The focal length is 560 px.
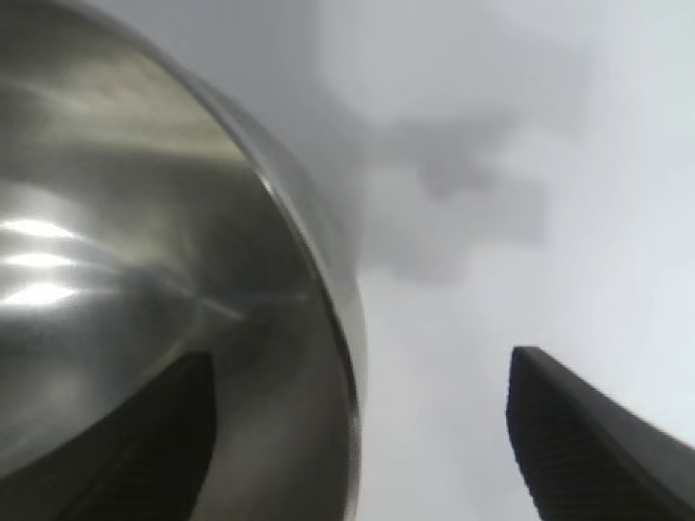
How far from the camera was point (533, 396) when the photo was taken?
0.350ft

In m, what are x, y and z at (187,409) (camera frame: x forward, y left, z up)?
(0.103, 0.030, -0.030)

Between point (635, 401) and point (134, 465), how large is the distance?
17.3 centimetres

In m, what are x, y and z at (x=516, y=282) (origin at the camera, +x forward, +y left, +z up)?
(0.198, -0.059, -0.012)

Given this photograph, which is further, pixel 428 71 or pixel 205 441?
pixel 428 71

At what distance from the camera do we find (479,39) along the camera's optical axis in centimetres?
19.0

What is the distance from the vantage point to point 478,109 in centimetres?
19.1

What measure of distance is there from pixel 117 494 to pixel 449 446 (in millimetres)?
164

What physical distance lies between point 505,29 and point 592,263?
0.084 m

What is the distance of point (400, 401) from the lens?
0.220m

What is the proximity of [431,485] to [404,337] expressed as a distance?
6.2 cm

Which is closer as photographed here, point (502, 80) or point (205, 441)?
point (205, 441)

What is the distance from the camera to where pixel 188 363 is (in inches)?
4.42

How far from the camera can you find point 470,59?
0.627 ft

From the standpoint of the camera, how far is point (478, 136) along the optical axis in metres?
0.192

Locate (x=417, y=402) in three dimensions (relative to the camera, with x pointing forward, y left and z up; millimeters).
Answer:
(218, -26, -60)

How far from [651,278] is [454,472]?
0.339 ft

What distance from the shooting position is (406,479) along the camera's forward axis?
0.226 meters

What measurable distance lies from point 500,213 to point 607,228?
0.035m

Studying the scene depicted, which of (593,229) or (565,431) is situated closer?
(565,431)

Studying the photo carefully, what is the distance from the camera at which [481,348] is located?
0.678 ft
